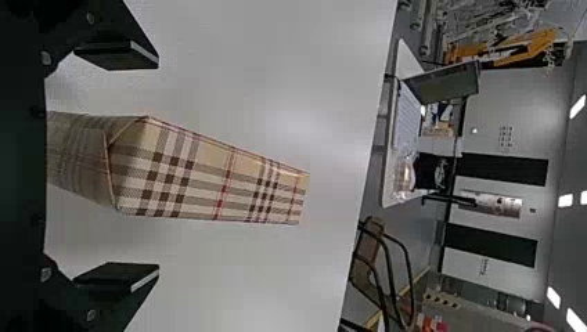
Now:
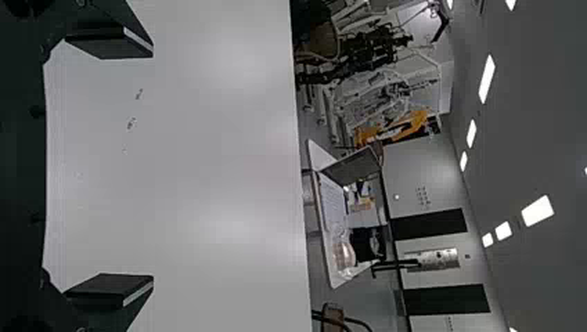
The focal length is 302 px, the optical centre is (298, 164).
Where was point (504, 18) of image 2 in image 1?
out of view
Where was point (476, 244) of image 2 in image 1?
[549, 201]
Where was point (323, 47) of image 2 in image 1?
out of view
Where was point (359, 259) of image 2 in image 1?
[417, 185]
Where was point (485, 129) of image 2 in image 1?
out of view
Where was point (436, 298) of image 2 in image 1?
[480, 239]
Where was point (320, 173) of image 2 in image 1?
[402, 83]
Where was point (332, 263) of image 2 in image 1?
[390, 183]
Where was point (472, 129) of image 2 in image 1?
out of view
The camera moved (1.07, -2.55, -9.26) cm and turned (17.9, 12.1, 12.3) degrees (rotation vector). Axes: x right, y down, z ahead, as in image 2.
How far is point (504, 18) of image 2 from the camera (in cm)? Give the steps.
Match in image 1: out of view, so can't triangulate
Estimated depth ≈ 414.3 cm
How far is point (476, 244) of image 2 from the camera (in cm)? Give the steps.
Match in image 1: (549, 201)
Lens distortion: small
With the camera's turn undone = (549, 201) rotated by (-17.9, -12.1, -12.3) degrees = (478, 245)
Shift in x = 478 − 476 = 2 px, too small to triangulate
Estimated depth ≈ 921.1 cm
